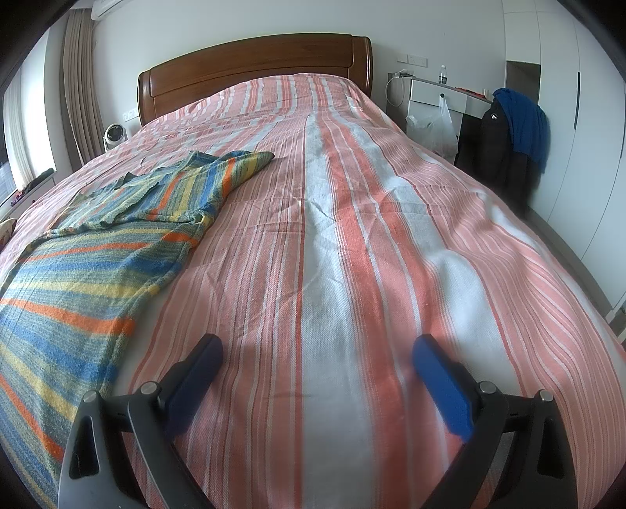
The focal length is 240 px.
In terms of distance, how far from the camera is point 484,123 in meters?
1.080

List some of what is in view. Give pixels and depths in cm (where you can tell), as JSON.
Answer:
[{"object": "small sweater", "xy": [102, 251]}, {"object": "wooden headboard", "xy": [254, 74], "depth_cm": 120.4}]

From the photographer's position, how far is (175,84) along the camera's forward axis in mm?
1156

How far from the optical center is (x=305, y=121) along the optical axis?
549 mm

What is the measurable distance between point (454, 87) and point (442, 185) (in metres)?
1.726

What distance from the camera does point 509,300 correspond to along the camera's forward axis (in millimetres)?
109

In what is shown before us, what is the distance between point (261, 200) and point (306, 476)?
0.207 metres

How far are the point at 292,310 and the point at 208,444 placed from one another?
7.7cm

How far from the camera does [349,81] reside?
1.150m

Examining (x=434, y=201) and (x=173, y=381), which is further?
(x=434, y=201)

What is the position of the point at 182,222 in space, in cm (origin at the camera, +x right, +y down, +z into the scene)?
(-11.6, -4.0, 18.3)

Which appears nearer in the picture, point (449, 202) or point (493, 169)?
point (449, 202)

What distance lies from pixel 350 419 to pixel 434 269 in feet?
0.322

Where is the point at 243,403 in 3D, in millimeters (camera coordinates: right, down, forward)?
(-30, 54, 83)

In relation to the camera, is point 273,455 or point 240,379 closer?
point 273,455

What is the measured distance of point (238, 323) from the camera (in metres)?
0.113

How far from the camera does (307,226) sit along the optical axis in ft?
0.586

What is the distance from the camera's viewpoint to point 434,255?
0.472 feet
